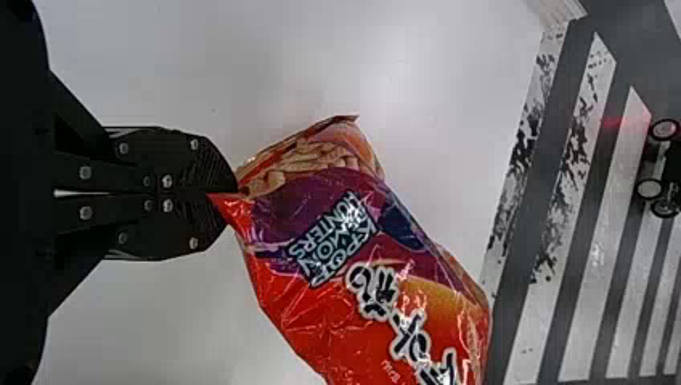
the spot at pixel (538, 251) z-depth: 207.5 centimetres.
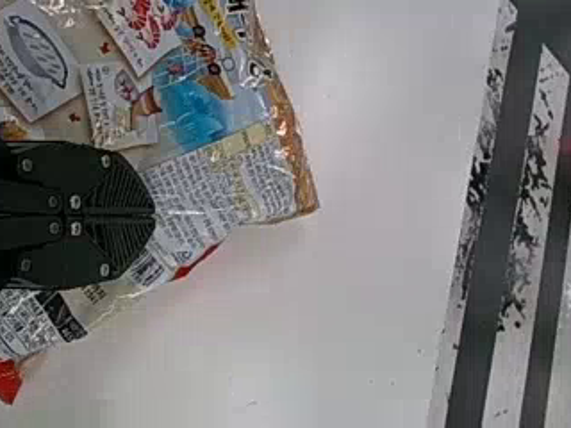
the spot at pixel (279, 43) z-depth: 27.8 centimetres.
